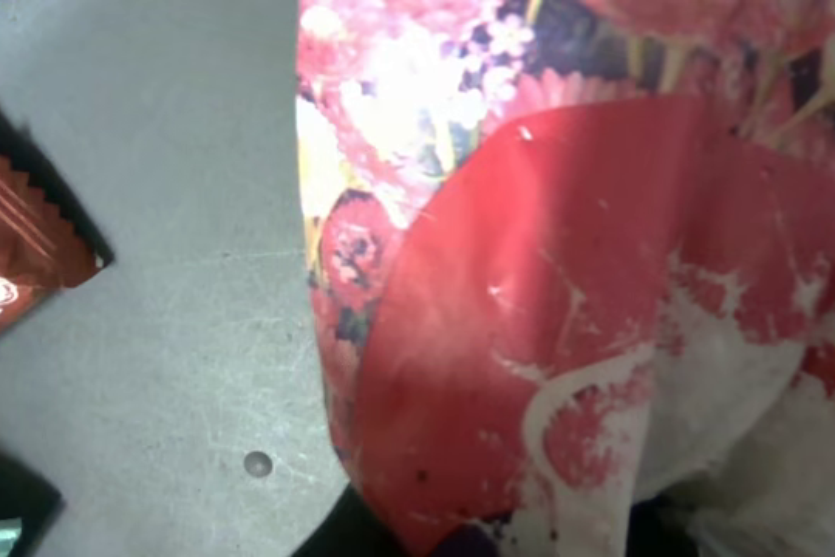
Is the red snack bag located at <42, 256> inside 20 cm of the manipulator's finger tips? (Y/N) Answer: Y.
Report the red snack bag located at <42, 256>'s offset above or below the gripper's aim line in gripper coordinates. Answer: Up by 3.2 cm.
